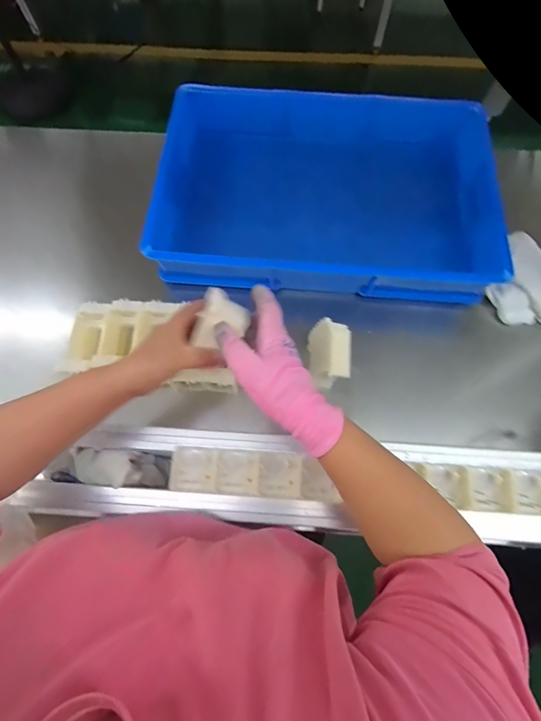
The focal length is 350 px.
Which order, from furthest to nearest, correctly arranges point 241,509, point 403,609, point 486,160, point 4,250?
1. point 4,250
2. point 486,160
3. point 241,509
4. point 403,609

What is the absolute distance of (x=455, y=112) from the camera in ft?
2.236

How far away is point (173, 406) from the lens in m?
0.681

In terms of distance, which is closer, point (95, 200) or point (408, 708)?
point (408, 708)

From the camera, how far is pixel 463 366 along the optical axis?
828 mm

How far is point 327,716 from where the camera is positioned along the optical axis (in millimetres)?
159

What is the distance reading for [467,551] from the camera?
0.275 m

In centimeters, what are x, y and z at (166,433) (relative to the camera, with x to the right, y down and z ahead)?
(-13.4, 9.3, 44.7)

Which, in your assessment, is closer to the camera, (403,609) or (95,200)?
(403,609)

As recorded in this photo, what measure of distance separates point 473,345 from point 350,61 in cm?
232.4

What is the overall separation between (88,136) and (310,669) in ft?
4.648

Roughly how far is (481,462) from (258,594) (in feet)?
1.057

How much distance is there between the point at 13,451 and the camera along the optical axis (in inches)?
12.67

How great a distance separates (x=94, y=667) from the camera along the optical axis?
197 millimetres

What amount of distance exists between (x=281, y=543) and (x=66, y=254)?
1557 mm

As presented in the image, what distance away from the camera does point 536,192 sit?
0.963m

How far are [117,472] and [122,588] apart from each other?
0.190m

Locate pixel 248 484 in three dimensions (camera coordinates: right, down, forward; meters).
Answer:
(-0.026, 0.150, 0.420)

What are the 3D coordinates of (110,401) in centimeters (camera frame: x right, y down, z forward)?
(-16.1, 4.2, 35.0)

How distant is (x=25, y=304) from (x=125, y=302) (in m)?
1.256

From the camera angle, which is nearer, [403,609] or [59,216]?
[403,609]

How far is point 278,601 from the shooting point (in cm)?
23.6

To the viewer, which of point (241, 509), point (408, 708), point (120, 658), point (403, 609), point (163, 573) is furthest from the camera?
point (241, 509)
